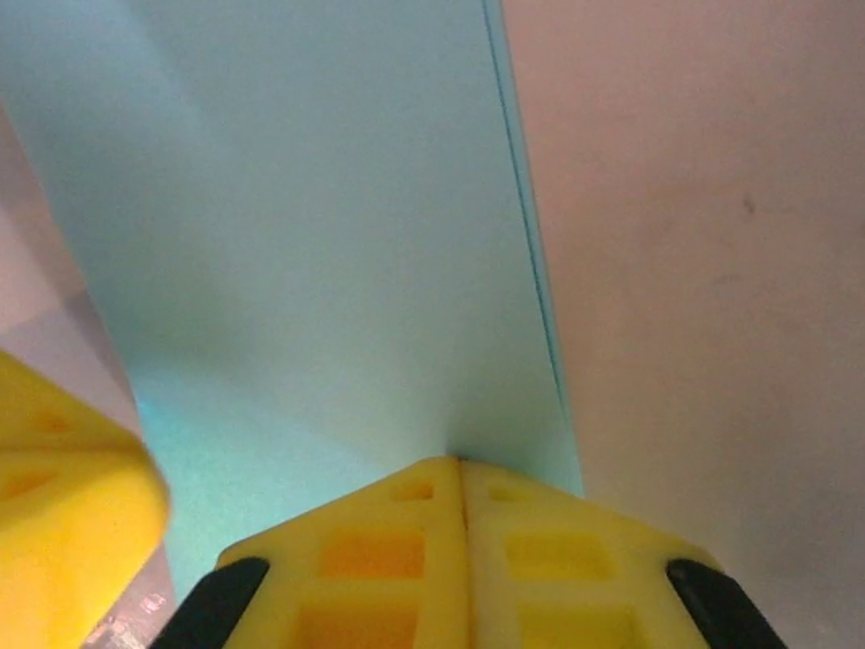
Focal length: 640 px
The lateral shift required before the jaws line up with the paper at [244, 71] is 1.1 in left.
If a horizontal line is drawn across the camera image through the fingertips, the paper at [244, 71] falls above it.
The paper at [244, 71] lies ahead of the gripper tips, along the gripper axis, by 0.4 in.
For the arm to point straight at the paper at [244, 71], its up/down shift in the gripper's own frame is 2.3 in up.
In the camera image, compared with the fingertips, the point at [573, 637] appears lower.
